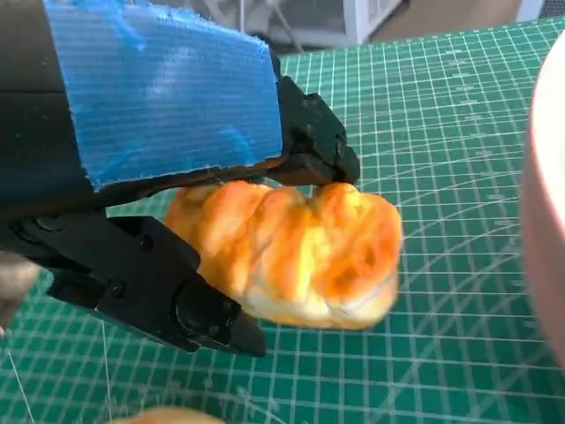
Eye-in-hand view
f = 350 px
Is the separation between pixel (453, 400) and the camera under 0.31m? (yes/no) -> Yes
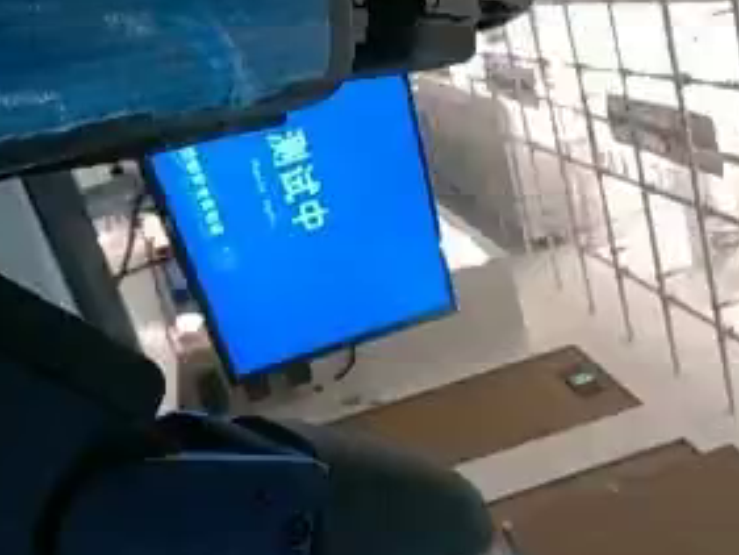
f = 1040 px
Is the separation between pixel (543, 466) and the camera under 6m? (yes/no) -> Yes
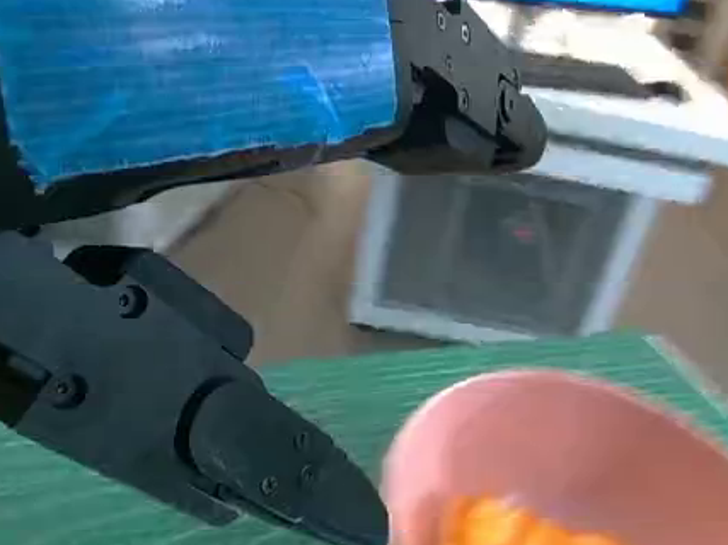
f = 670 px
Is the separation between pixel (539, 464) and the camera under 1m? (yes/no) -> Yes
